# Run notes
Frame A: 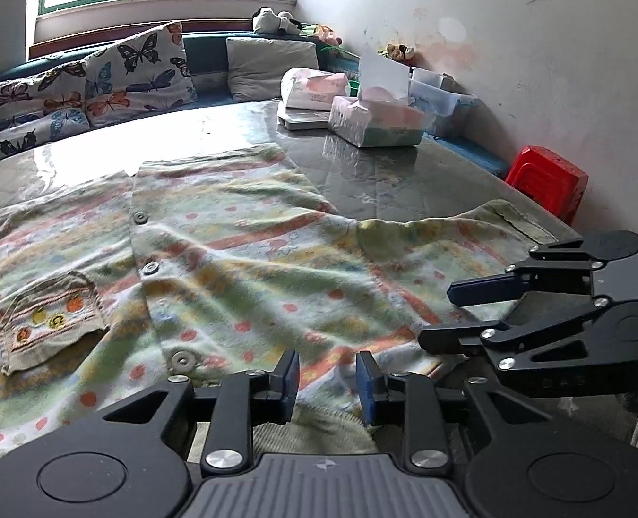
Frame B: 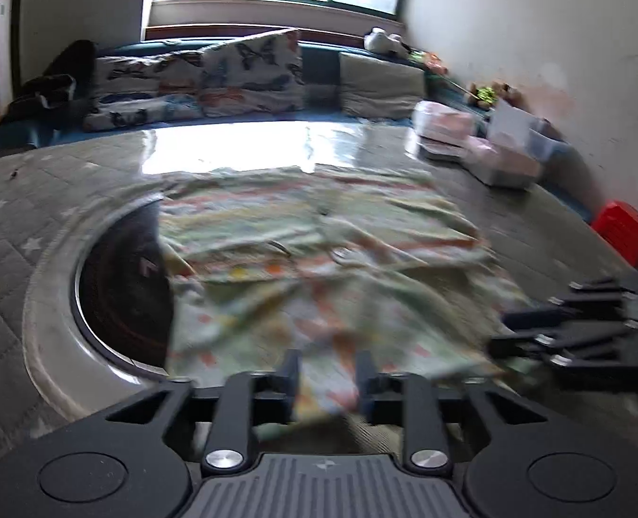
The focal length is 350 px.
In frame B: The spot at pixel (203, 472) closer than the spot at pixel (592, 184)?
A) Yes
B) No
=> A
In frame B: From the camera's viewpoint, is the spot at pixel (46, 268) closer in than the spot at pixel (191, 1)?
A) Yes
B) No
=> A
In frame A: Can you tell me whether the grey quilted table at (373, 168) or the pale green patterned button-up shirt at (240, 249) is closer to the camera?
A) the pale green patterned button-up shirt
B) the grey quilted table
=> A
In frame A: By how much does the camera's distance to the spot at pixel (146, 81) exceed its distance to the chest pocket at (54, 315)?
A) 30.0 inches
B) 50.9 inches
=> B
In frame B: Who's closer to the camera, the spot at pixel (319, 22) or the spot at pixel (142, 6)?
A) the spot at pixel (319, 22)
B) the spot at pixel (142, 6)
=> B
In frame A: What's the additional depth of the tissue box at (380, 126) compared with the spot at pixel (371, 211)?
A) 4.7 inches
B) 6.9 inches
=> A
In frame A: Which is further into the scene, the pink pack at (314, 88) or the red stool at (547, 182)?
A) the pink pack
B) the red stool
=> B
